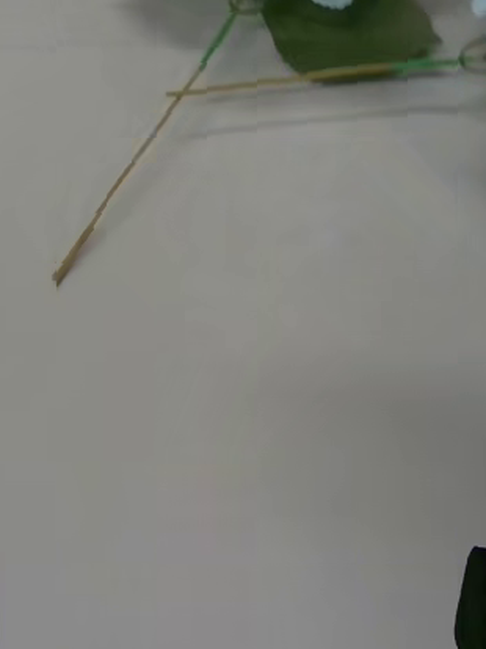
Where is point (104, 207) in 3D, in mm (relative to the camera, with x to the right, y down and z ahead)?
(-87, -74, 379)

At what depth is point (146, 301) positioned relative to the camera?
1.162 feet

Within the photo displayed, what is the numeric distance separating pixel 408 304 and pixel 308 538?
0.129 metres

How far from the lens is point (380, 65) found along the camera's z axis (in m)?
0.380

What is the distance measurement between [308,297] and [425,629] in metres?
0.165

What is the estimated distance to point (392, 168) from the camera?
358 millimetres

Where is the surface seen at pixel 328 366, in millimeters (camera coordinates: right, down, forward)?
(44, 21, 327)

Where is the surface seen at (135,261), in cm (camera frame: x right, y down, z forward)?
(-6.4, -3.8, 36.4)

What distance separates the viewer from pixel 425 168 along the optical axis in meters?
0.355

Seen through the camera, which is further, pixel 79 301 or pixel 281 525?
pixel 79 301

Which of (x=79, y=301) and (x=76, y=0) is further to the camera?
(x=76, y=0)

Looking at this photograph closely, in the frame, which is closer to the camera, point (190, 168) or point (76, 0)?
point (190, 168)

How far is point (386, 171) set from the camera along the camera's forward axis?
0.358 m

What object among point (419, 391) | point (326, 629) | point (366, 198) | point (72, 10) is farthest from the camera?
point (72, 10)

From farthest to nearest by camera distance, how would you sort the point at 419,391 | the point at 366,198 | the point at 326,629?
the point at 366,198 > the point at 419,391 > the point at 326,629

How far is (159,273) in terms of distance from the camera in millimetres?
359

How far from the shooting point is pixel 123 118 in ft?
1.315

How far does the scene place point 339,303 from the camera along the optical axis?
0.337 meters

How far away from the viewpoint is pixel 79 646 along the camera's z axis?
0.301m

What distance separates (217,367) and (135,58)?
0.768 feet

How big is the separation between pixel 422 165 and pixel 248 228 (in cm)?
10.9

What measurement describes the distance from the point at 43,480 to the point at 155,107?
243mm

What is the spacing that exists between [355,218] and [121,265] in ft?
0.459
